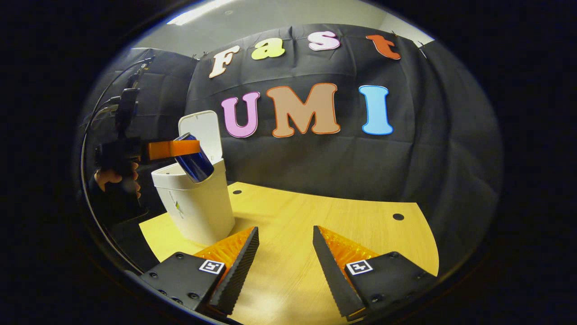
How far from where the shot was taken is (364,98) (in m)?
0.515

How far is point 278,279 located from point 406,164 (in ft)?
2.422

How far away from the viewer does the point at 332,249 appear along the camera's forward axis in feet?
0.318

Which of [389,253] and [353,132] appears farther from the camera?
[353,132]

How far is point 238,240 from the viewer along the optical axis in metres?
0.114

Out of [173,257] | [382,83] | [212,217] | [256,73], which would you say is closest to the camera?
[173,257]

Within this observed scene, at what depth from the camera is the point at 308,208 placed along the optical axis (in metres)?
0.616

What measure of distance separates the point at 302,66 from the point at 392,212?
0.896 meters

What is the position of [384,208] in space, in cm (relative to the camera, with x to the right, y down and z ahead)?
(44.7, 16.0, 53.7)

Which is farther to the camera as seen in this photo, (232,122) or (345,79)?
(232,122)

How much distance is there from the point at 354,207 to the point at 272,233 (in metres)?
0.369

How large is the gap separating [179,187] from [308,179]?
0.601 m

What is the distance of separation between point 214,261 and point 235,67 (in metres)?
1.085

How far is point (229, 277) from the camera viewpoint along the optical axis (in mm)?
63

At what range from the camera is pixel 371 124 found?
547 mm

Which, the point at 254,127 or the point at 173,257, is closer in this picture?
the point at 173,257

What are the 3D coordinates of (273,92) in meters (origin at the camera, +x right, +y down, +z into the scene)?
(-0.052, -0.498, 0.660)

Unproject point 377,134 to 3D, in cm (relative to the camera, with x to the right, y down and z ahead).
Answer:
(42.2, -21.8, 55.1)

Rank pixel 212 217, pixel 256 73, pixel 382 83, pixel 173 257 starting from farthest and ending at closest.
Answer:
1. pixel 256 73
2. pixel 382 83
3. pixel 212 217
4. pixel 173 257

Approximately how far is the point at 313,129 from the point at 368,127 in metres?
0.256

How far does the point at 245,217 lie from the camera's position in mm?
562

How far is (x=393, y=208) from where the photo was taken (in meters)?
0.523

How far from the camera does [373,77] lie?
0.459m
